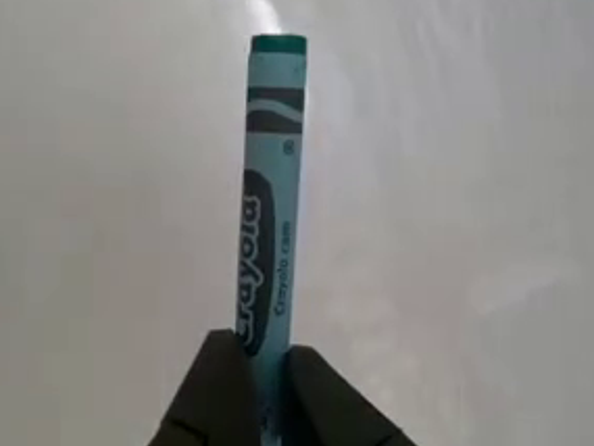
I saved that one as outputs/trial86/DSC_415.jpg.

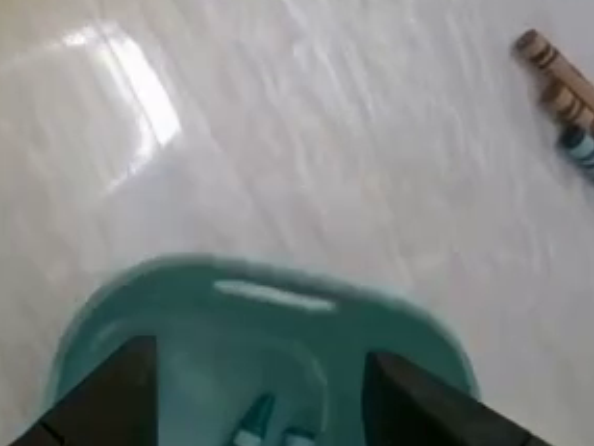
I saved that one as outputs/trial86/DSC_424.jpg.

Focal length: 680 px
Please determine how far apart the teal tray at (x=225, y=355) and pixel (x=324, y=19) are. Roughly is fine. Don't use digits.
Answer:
Twelve centimetres
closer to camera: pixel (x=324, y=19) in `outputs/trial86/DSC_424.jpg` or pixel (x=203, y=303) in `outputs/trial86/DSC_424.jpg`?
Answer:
Pixel (x=203, y=303) in `outputs/trial86/DSC_424.jpg`
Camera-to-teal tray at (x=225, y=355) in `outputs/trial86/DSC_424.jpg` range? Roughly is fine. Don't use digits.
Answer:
Twenty centimetres
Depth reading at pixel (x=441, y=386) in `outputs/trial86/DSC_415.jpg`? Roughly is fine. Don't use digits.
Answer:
Thirty-one centimetres
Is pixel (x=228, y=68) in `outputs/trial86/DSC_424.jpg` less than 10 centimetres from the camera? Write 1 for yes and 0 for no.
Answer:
0
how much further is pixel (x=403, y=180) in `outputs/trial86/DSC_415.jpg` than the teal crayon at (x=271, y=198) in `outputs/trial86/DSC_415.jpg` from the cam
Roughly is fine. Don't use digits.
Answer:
Twenty-two centimetres
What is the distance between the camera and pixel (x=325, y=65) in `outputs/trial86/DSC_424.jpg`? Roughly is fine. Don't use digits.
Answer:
Twenty-four centimetres
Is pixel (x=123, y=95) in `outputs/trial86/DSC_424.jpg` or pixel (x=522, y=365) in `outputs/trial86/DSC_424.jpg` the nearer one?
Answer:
Pixel (x=123, y=95) in `outputs/trial86/DSC_424.jpg`
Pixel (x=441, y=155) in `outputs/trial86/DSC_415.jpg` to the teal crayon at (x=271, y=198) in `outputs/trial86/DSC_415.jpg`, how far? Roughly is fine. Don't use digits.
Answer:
Twenty-three centimetres
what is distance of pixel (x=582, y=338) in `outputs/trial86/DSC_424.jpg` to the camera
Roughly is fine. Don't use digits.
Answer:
Twenty-seven centimetres
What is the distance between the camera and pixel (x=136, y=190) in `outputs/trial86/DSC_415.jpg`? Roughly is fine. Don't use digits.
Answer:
Twenty-nine centimetres
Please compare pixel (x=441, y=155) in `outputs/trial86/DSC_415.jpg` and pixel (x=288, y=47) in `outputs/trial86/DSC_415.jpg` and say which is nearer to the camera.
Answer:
Pixel (x=288, y=47) in `outputs/trial86/DSC_415.jpg`
